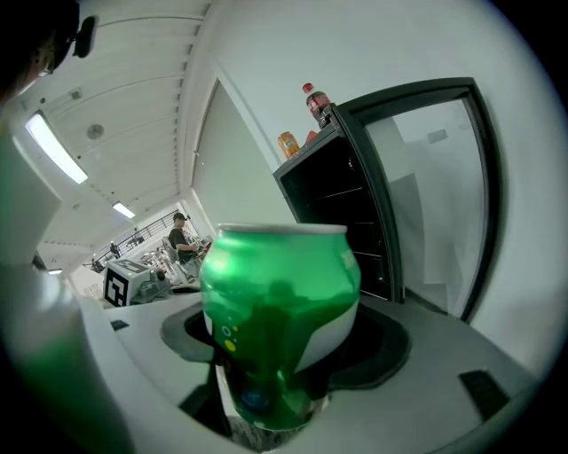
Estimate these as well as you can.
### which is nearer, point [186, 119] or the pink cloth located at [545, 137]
I don't see any pink cloth in this image.

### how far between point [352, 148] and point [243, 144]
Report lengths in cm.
roughly 131.1 cm

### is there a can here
yes

